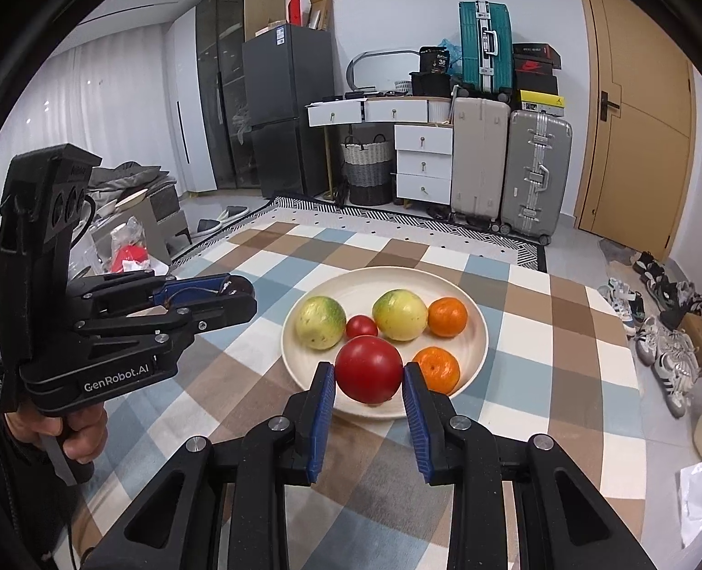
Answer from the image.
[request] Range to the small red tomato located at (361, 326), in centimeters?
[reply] 25.6 cm
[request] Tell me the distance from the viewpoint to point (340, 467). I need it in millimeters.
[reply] 174 mm
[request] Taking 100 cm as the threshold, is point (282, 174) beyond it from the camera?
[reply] yes
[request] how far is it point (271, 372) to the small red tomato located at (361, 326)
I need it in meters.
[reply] 0.100 m
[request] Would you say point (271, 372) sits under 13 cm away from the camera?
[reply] no
